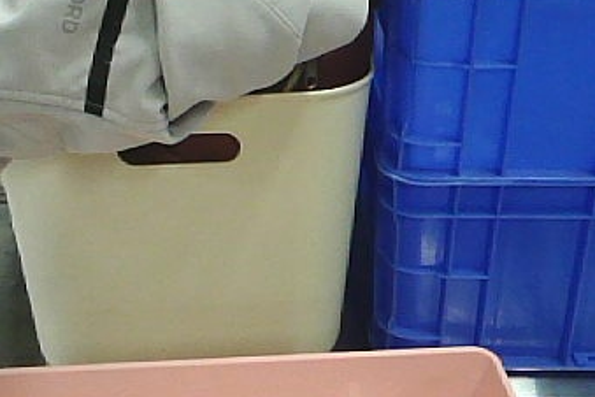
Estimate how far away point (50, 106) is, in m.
0.43
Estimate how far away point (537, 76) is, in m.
0.55
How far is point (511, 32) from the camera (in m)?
0.54
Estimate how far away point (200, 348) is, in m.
0.62
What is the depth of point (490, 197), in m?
0.58
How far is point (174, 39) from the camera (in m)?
0.42
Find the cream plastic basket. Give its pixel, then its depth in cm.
(255, 252), 58.6 cm
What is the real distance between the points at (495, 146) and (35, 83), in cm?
29.9
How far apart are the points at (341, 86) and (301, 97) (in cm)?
3.9
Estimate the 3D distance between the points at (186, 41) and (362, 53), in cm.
18.1
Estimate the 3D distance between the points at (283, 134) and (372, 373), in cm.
15.7
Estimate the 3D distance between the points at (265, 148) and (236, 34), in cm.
12.9
